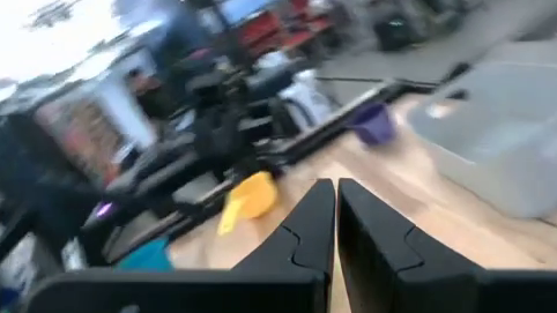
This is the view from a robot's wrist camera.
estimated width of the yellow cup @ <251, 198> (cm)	5.8
